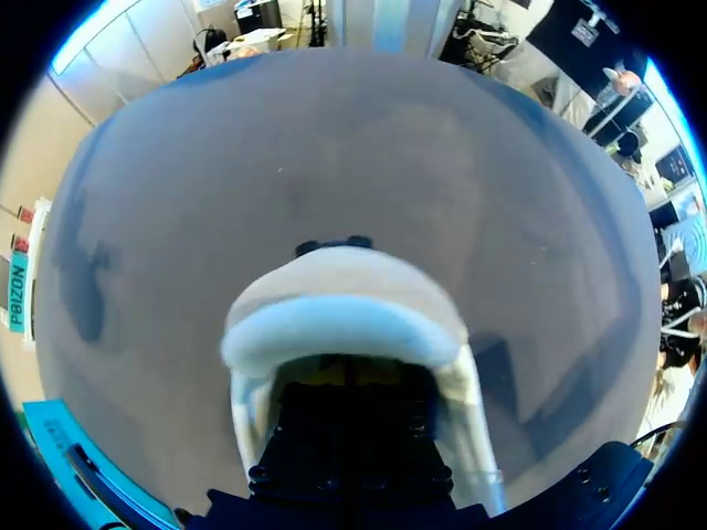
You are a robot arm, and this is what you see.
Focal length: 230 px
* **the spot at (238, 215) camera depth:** 0.160 m
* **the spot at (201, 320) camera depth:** 0.144 m
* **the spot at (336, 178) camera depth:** 0.166 m
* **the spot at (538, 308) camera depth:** 0.148 m
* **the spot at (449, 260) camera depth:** 0.155 m
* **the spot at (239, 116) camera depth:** 0.183 m
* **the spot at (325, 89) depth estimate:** 0.190 m
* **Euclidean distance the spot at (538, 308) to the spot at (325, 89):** 0.291 m
